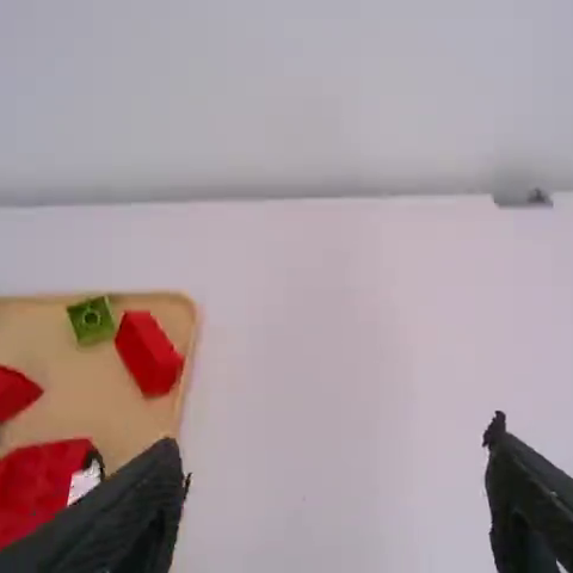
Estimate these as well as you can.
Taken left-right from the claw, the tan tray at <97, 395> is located 6.9 inches to the left.
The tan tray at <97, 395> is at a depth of 13.5 inches.
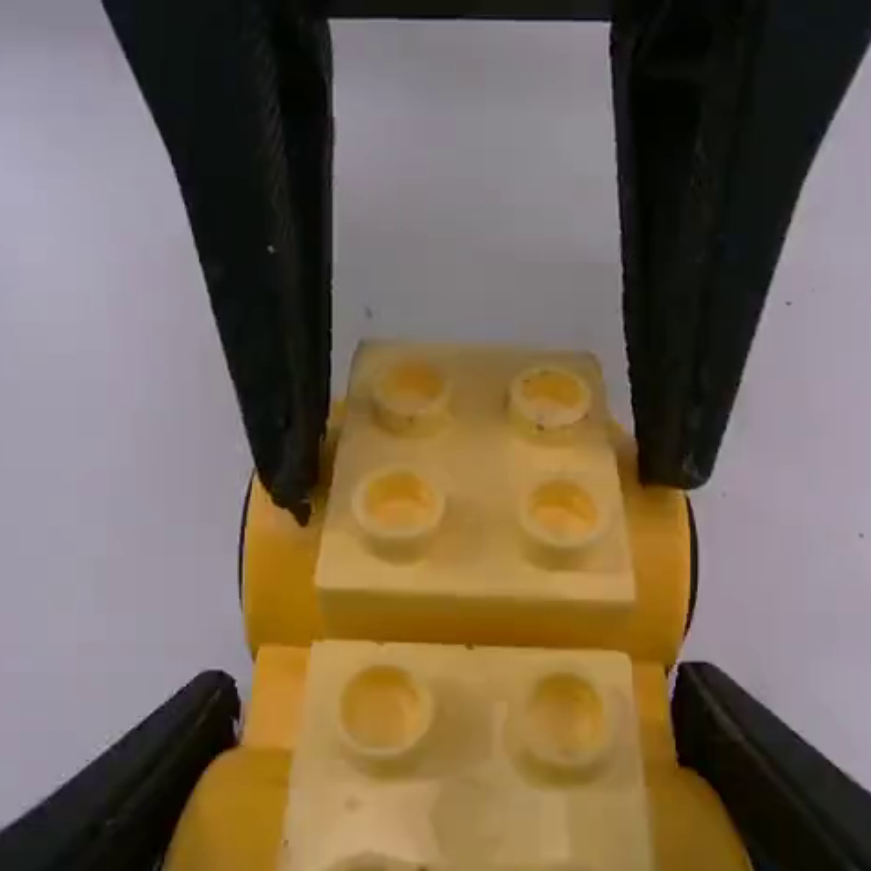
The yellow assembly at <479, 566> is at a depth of 2.8 inches.
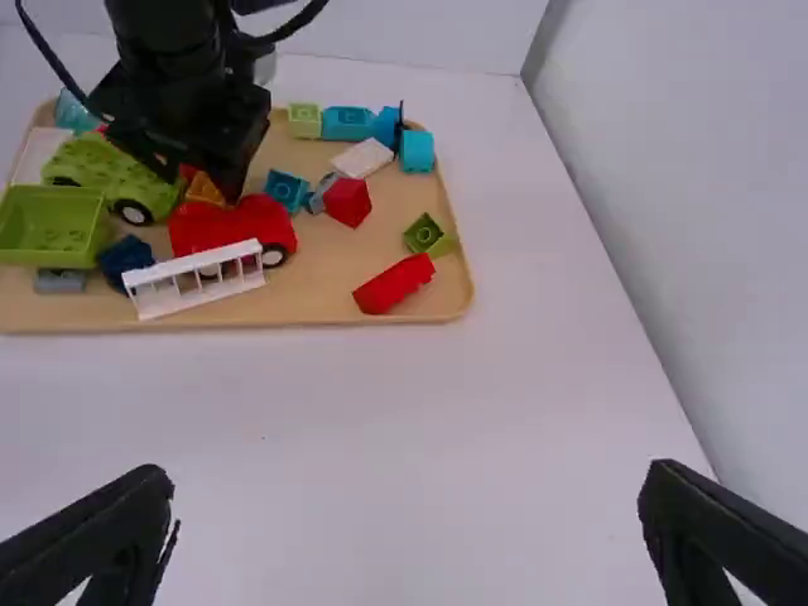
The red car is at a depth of 15.4 inches.
